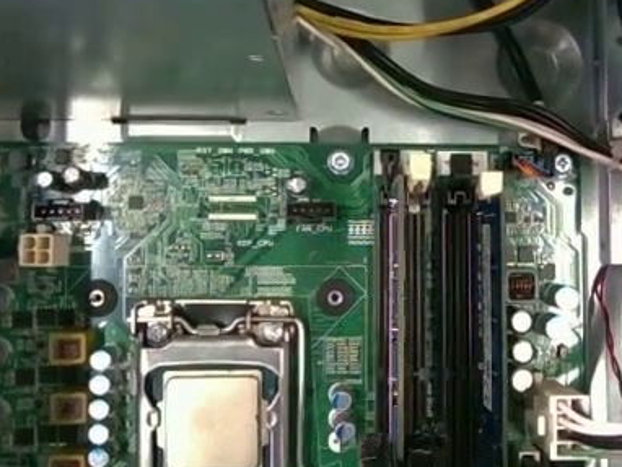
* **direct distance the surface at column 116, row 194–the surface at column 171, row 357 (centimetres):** 5.5
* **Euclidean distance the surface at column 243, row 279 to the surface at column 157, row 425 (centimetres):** 5.2
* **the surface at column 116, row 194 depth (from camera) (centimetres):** 21.1
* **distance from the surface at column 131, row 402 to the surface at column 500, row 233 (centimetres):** 12.5
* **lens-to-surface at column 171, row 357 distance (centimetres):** 20.4
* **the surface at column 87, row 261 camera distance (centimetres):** 21.1
